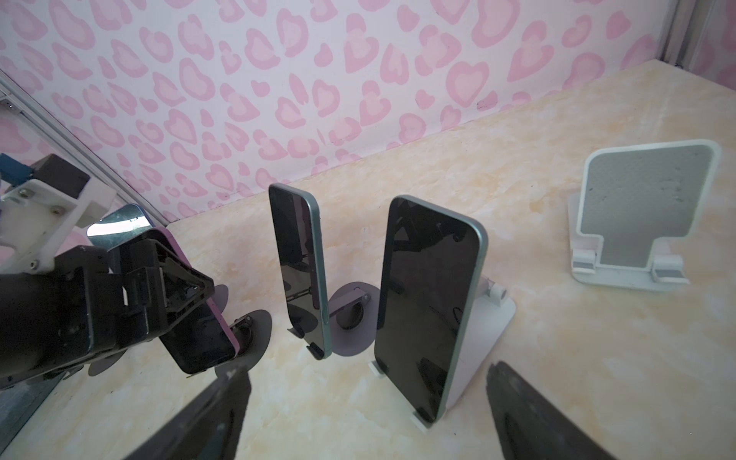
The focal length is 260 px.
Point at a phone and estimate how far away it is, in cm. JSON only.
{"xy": [295, 209], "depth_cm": 20.0}
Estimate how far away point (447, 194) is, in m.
0.374
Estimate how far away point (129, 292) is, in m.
0.179
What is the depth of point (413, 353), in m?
0.188
